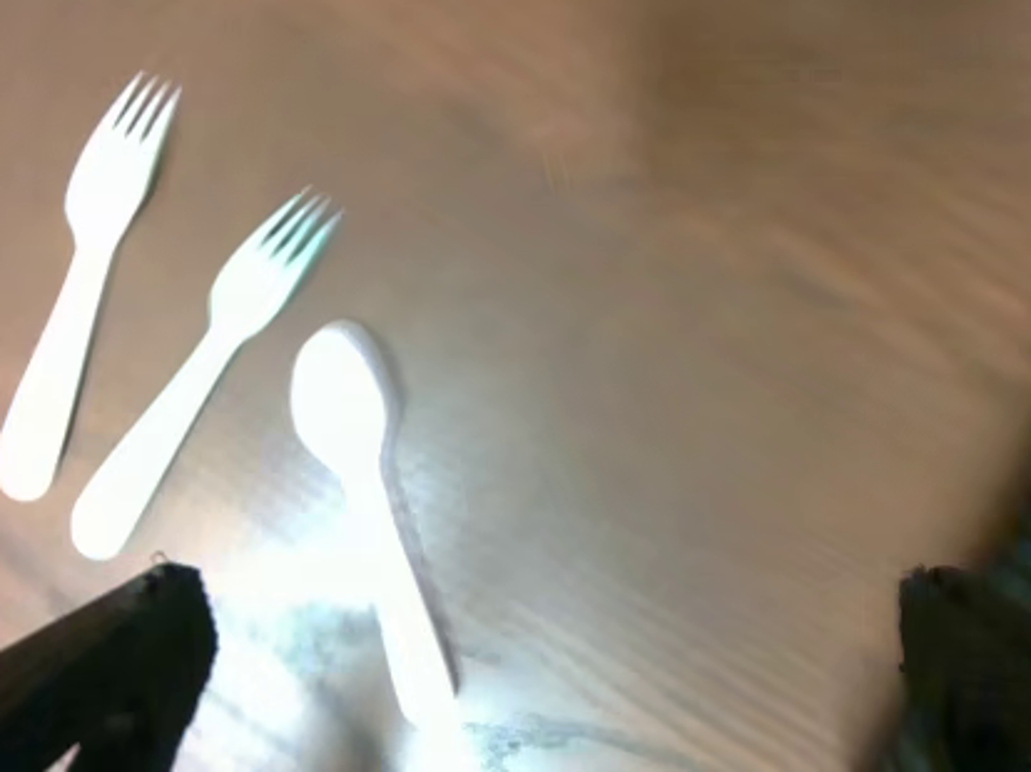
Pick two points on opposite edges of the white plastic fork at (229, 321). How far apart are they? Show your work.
Actual size ~ 17.1 cm
Edges: (78, 548), (315, 194)
Size in pixels = sqrt((315 - 78)**2 + (548 - 194)**2) = 426 px
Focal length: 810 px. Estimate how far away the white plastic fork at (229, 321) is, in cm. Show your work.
Depth = focal length * actual size / size in pixels = 810 * 17.1 / 426 = 32.5 cm
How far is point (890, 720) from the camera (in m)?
0.317
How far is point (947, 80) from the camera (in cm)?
30.1
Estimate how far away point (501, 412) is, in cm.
31.3
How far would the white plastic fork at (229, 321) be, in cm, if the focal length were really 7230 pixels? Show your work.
Depth = focal length * actual size / size in pixels = 7230 * 17.1 / 426 = 290.2 cm
